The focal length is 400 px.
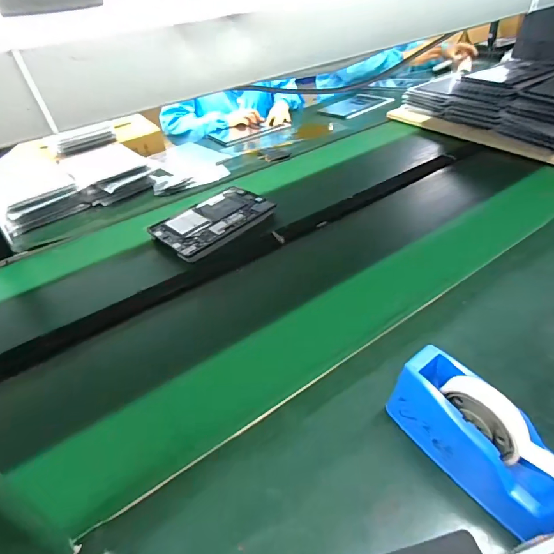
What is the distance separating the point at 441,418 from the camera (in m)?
0.452

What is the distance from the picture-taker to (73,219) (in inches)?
39.42

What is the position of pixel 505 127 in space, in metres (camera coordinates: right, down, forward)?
(0.649, -0.429, 1.083)

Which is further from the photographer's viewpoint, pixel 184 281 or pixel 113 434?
pixel 184 281

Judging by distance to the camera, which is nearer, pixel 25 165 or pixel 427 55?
pixel 25 165

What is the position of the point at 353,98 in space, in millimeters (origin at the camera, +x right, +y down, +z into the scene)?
(329, -774, 1626)

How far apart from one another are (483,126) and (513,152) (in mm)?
139

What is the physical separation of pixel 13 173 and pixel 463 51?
1874 millimetres

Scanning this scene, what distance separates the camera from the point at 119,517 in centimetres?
45.8

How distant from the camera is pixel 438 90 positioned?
124.3cm

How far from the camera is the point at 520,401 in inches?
22.49

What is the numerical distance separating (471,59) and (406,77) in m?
0.296

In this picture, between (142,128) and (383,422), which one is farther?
(142,128)

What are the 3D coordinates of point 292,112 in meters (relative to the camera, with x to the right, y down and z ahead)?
(0.064, -0.676, 1.546)

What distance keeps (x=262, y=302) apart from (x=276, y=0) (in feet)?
1.737

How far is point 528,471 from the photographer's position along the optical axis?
0.400 m

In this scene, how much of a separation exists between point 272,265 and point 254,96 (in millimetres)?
1020

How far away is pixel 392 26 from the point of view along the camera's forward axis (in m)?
0.554

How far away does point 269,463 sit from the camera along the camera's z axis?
512mm

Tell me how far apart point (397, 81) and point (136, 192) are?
58.33 inches

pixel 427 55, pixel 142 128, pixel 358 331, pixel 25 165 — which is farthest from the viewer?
pixel 427 55

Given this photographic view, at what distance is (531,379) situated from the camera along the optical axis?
0.590 metres

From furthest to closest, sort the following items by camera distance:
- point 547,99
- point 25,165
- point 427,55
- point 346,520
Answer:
1. point 427,55
2. point 25,165
3. point 547,99
4. point 346,520
